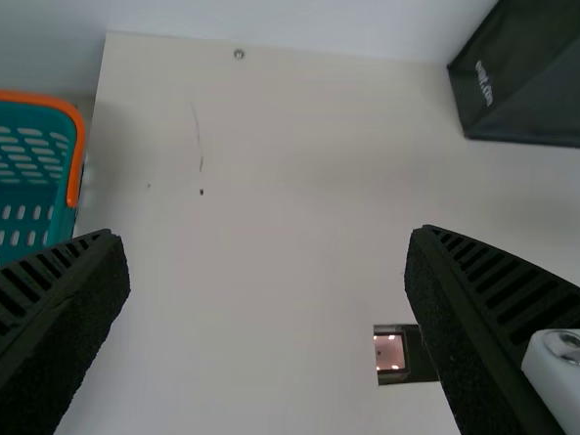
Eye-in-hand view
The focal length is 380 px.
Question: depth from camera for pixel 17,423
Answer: 0.069 m, roughly.

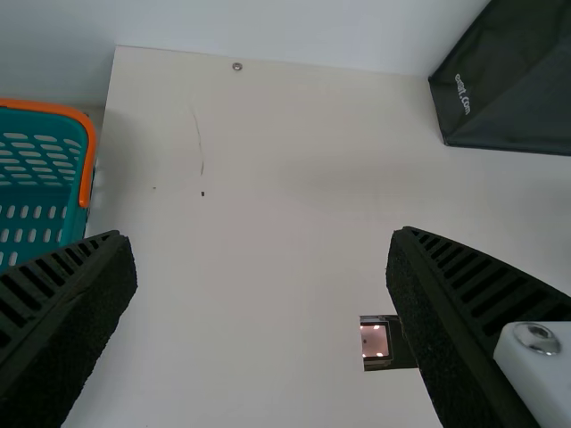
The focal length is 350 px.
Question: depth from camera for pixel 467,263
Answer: 0.091 m, roughly.

